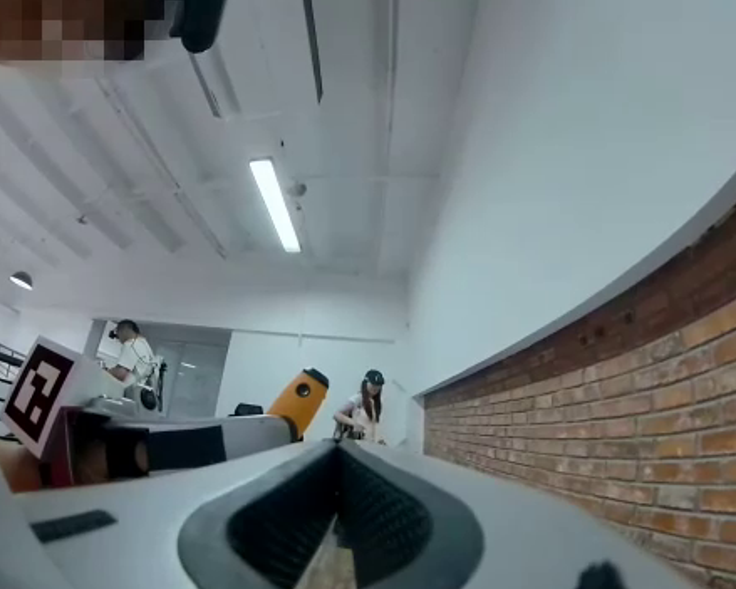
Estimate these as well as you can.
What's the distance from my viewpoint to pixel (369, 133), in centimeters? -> Roughly 203.2 cm.
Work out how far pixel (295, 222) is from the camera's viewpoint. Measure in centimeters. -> Pixel (295, 222) sits about 295.5 cm away.
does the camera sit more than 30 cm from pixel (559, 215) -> Yes
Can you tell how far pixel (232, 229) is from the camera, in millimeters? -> The camera is 3220 mm from pixel (232, 229).
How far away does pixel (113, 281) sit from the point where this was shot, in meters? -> Around 3.498 m.
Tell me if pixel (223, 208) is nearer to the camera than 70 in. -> No
